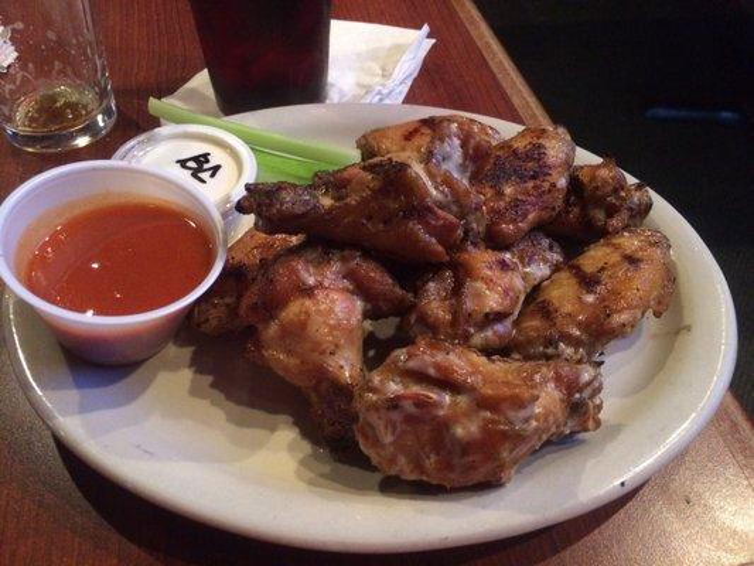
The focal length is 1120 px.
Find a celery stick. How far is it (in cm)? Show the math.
Pixel: (261, 136)
Edges: (149, 106), (357, 160)
Apparent size = sqrt((357 - 149)**2 + (160 - 106)**2) = 215 px
True size ~ 9.1 cm
Distance from the camera = focal length * true size / apparent size = 1120 * 9.1 / 215 = 47.4 cm
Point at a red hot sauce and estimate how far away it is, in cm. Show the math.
Pixel: (120, 259)
Edges: (24, 273), (212, 245)
Apparent size = sqrt((212 - 24)**2 + (273 - 245)**2) = 190 px
True size ~ 6.6 cm
Distance from the camera = focal length * true size / apparent size = 1120 * 6.6 / 190 = 38.9 cm
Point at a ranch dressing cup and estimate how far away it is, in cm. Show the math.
Pixel: (200, 164)
Edges: (140, 135), (244, 188)
Apparent size = sqrt((244 - 140)**2 + (188 - 135)**2) = 117 px
True size ~ 4.8 cm
Distance from the camera = focal length * true size / apparent size = 1120 * 4.8 / 117 = 45.9 cm
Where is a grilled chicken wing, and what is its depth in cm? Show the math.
Pixel: (468, 411)
Edges: (358, 422), (599, 399)
Apparent size = sqrt((599 - 358)**2 + (422 - 399)**2) = 242 px
True size ~ 7.5 cm
Distance from the camera = focal length * true size / apparent size = 1120 * 7.5 / 242 = 34.7 cm
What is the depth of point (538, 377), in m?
0.357
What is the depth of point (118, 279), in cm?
38.5
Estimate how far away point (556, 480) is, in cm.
36.0
